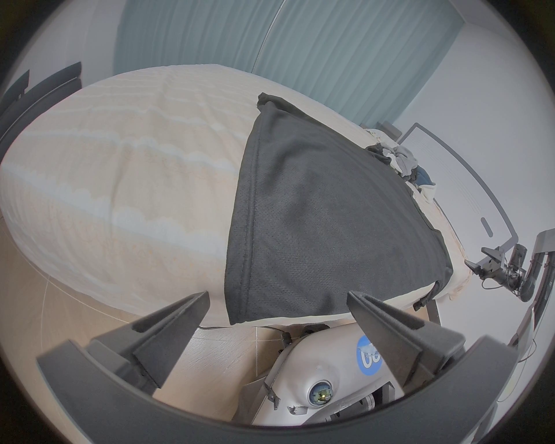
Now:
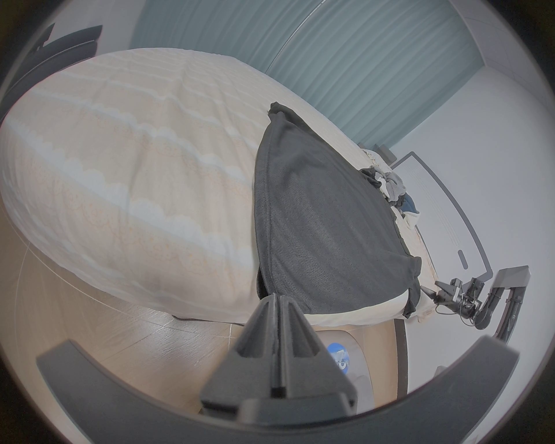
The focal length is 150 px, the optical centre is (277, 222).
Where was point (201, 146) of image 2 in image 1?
[185, 146]
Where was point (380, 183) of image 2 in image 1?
[389, 159]
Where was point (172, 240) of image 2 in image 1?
[158, 244]
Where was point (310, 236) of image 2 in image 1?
[318, 220]
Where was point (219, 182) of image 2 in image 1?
[205, 177]
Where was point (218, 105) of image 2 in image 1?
[202, 107]
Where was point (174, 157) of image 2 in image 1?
[157, 161]
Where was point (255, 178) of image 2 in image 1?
[246, 167]
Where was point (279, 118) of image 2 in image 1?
[268, 107]
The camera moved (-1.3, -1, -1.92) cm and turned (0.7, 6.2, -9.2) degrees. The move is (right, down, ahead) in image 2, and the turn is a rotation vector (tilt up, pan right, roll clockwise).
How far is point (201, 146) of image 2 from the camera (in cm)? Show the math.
Same point in image 1: (185, 146)
Lens distortion: too large to triangulate
Depth ≈ 13.5 cm
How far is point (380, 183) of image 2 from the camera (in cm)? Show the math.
Same point in image 1: (389, 159)
Lens distortion: too large to triangulate
Depth ≈ 55.5 cm
